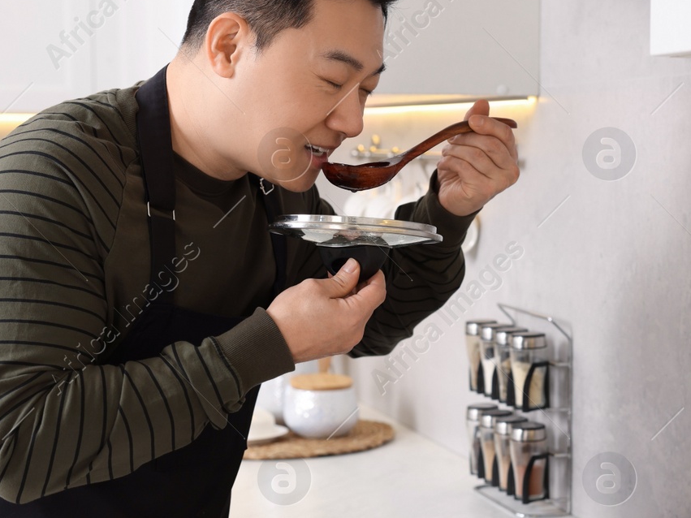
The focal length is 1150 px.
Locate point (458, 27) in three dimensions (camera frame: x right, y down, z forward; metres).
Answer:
(0.18, -0.37, 1.87)

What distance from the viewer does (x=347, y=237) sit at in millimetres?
1162

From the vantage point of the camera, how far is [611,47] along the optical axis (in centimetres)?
162

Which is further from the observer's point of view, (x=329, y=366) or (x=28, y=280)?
(x=329, y=366)

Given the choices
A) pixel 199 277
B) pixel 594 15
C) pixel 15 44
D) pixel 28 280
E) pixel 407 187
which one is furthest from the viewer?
pixel 15 44

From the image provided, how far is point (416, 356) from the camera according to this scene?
241cm

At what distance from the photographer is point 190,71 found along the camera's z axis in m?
1.26

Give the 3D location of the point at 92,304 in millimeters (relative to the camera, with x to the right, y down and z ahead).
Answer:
(-237, 44, 1107)

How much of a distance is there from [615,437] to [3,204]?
94cm

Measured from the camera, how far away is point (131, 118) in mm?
1263

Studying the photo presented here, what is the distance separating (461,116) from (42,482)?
4.06ft

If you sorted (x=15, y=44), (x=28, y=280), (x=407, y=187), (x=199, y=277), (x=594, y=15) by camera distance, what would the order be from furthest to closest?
(x=15, y=44) > (x=407, y=187) > (x=594, y=15) > (x=199, y=277) > (x=28, y=280)

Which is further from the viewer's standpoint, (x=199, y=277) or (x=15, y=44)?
(x=15, y=44)

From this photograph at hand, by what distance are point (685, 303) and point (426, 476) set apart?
74 centimetres

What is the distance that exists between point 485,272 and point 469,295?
3.3 inches

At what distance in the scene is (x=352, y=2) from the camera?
120cm

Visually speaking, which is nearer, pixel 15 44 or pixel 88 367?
pixel 88 367

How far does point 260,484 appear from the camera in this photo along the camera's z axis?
6.65 ft

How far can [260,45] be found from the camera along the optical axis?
1191mm

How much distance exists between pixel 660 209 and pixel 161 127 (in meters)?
0.66

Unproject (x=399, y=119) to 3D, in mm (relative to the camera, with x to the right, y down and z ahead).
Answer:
(116, -297, 2469)

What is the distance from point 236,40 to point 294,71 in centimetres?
7

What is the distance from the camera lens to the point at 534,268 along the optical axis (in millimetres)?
1910
